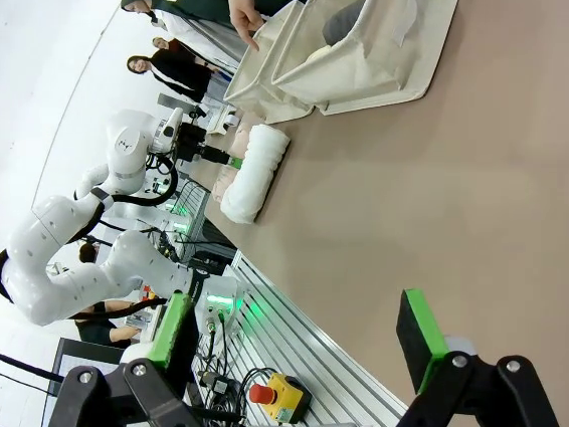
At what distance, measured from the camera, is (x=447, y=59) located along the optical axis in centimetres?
40.7

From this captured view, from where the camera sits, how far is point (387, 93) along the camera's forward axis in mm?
462

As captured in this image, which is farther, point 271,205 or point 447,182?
point 271,205

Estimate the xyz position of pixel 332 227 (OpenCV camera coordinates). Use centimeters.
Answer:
(6.7, 2.0, 51.0)

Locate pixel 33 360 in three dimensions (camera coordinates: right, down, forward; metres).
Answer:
(-2.898, 1.673, 3.239)

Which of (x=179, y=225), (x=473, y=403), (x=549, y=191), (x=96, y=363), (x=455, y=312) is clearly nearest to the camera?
(x=473, y=403)

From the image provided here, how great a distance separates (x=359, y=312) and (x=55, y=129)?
4.67 m

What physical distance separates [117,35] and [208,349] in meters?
4.42

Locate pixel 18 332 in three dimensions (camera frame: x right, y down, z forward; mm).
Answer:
(-3196, 1409, 3370)

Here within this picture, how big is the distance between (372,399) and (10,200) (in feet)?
15.95

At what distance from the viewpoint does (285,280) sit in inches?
22.70

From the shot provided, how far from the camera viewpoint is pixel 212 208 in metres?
1.12

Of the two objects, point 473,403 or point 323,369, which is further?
point 323,369

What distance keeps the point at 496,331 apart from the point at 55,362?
1.34 meters

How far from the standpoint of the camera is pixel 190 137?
2.791ft

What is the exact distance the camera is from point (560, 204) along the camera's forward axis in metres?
0.23

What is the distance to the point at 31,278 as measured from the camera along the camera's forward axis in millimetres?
601

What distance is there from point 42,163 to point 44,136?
1.108 feet

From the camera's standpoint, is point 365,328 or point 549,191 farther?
point 365,328

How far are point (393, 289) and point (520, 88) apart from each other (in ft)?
0.82

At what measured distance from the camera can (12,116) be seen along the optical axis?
3569 millimetres

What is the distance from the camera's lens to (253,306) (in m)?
0.97

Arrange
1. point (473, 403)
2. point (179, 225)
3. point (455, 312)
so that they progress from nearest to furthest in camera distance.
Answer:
point (473, 403), point (455, 312), point (179, 225)
